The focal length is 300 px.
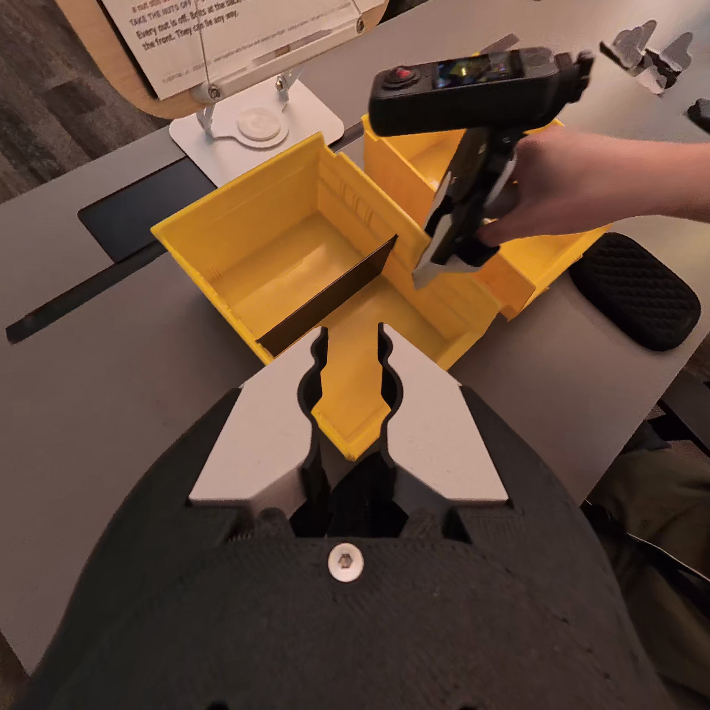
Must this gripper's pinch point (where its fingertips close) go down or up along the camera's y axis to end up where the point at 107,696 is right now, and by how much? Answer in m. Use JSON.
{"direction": "down", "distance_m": 0.058}

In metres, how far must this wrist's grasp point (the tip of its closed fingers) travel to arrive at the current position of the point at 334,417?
0.220

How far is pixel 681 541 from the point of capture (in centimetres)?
32.3

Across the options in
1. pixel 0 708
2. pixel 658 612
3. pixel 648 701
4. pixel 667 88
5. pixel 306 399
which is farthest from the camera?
pixel 0 708

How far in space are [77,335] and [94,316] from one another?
28mm

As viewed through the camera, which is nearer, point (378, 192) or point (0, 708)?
point (378, 192)

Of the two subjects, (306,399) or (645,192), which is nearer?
(306,399)

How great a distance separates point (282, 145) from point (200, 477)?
1.705ft

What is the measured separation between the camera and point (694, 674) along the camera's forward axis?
10.01 inches

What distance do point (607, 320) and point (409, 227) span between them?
33.5 centimetres

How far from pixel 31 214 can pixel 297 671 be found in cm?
57.6

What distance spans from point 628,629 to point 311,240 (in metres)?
0.432

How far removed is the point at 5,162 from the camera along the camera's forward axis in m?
1.197

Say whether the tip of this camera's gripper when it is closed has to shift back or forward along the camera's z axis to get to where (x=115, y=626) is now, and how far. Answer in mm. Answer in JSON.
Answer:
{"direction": "back", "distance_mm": 109}

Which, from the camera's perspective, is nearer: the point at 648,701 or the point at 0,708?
the point at 648,701

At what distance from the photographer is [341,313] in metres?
0.391

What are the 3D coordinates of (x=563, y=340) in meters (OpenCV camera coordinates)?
(0.288, -0.021, 0.413)

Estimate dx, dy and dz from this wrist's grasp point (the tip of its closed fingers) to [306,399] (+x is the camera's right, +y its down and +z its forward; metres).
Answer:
(-0.015, 0.029, -0.056)

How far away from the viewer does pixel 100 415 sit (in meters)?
0.327

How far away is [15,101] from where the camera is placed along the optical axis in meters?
1.278

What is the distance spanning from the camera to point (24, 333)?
1.123 ft

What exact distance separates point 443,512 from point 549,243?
519 millimetres

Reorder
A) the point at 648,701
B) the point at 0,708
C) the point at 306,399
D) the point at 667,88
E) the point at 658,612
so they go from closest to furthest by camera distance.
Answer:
the point at 648,701 → the point at 306,399 → the point at 658,612 → the point at 667,88 → the point at 0,708

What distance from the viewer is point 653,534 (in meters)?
0.347

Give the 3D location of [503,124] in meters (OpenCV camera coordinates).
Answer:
(0.096, -0.149, 0.192)

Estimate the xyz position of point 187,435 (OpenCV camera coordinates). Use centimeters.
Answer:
(-4.4, 2.1, 7.9)

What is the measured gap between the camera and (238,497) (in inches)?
2.52
